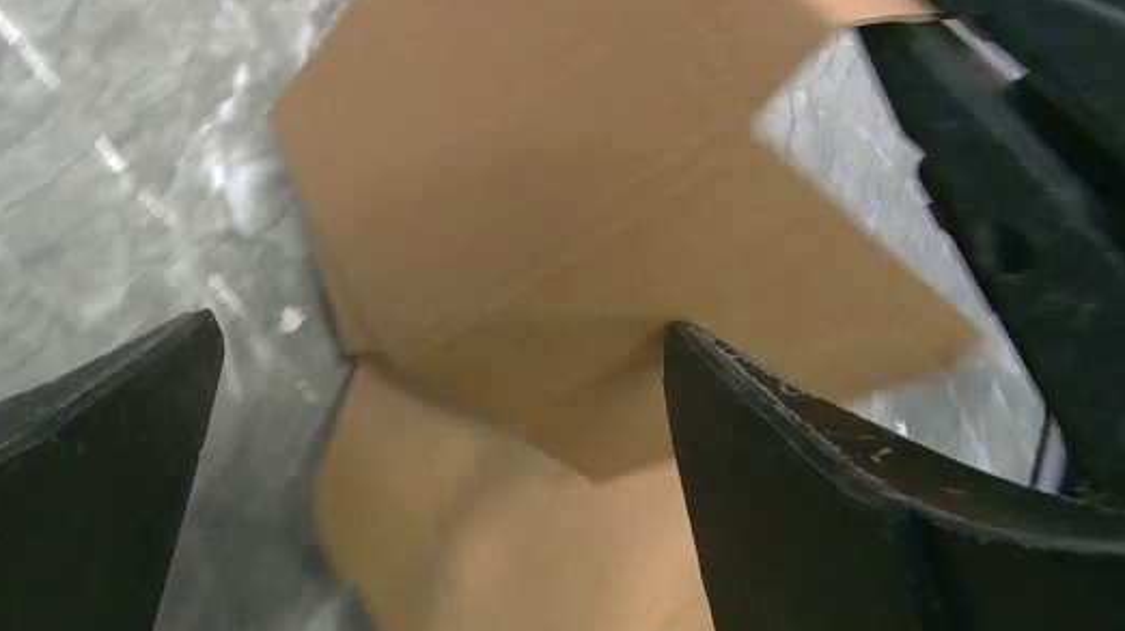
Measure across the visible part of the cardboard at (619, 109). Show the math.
Real span ≈ 12.4 cm
Edges: (310, 213), (927, 7)
Span in the image = √((927 - 310)² + (213 - 7)²) = 650 px
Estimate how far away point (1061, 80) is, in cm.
12.6
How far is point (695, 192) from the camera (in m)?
0.13
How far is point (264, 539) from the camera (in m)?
0.18
